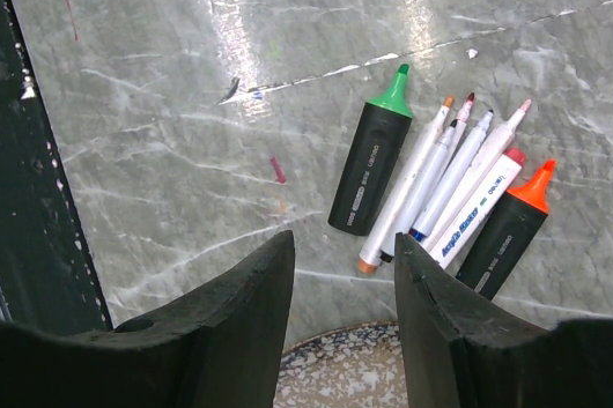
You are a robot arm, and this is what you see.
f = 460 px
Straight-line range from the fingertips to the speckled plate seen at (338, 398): 16.7 cm.
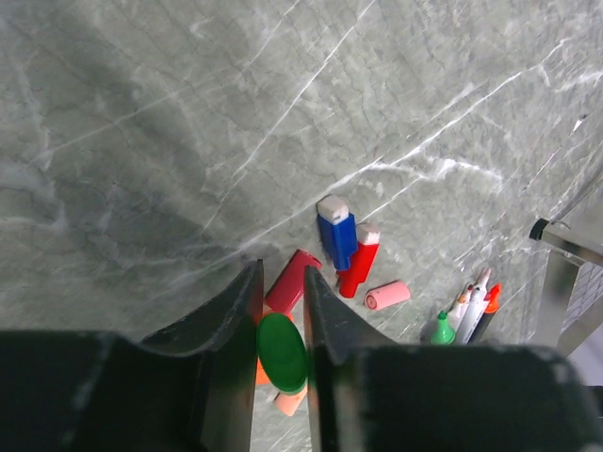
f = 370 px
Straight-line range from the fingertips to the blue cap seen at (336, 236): 3.2 cm.
